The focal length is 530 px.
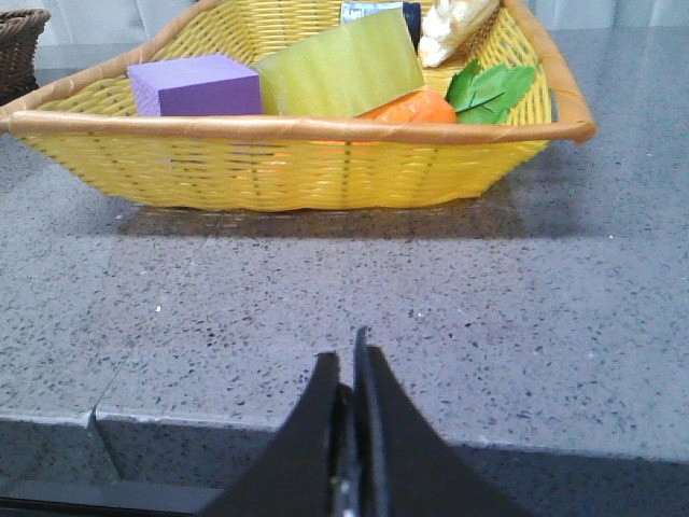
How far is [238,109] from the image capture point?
29.7cm

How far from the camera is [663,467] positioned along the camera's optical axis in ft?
0.54

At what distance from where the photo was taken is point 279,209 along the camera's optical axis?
303mm

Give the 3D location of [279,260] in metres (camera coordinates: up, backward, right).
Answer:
(-0.007, -0.264, -0.031)

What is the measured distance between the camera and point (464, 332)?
21.3 cm

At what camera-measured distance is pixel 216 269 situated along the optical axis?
0.26 meters

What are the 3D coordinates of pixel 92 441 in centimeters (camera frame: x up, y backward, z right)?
(-6.9, -19.0, -8.9)

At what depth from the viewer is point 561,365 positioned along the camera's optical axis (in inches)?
7.67

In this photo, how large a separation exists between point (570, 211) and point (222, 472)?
0.22 metres

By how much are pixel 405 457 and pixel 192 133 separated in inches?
8.31

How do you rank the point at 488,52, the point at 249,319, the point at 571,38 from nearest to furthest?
the point at 249,319, the point at 488,52, the point at 571,38

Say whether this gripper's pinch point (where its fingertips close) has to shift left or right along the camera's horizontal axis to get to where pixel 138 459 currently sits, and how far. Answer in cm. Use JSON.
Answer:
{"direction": "left", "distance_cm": 7.7}

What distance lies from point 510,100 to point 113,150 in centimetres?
22.8

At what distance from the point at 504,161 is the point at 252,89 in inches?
5.60

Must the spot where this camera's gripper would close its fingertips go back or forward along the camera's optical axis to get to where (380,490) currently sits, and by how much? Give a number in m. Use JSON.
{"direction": "back", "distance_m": 0.050}

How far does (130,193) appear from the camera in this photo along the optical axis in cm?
30.9

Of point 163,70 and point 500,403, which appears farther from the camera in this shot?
point 163,70

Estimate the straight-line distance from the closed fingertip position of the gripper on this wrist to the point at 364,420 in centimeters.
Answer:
2.8

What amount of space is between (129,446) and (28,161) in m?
0.29

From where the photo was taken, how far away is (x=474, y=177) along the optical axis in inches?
11.12

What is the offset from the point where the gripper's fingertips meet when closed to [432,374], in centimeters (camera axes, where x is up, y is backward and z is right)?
(-1.5, -7.8, 3.0)

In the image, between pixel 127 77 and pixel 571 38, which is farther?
pixel 571 38

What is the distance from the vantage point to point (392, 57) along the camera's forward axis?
0.31 m

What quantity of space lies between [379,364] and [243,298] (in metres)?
0.14

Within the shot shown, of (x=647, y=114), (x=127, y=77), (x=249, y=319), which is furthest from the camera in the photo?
(x=647, y=114)

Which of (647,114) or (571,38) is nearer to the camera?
(647,114)

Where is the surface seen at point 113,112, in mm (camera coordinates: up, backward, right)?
(83, -331, -141)
